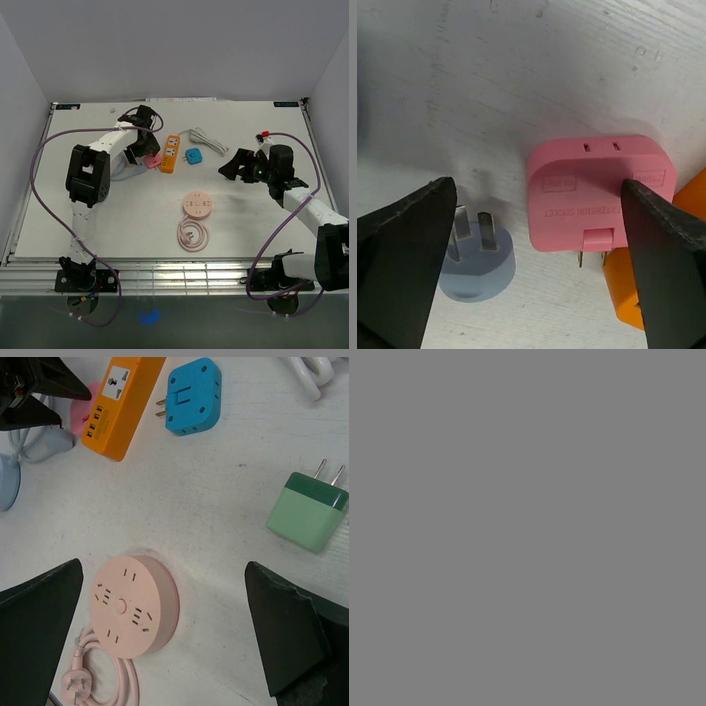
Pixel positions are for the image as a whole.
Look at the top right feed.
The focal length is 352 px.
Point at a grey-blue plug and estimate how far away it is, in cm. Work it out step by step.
Location: (477, 256)
Opposite edges: (470, 302), (491, 216)
Size in pixels = sqrt((491 - 470)^2 + (302 - 216)^2) = 89 px
Real size: about 3.8 cm
Depth = focal length * real size / size in pixels = 352 * 3.8 / 89 = 15.0 cm
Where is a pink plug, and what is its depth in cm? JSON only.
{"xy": [596, 189], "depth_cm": 15.0}
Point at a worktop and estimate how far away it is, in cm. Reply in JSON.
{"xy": [538, 37], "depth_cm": 13.3}
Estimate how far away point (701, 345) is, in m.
0.075
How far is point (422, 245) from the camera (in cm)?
11.6
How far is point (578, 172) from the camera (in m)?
0.146
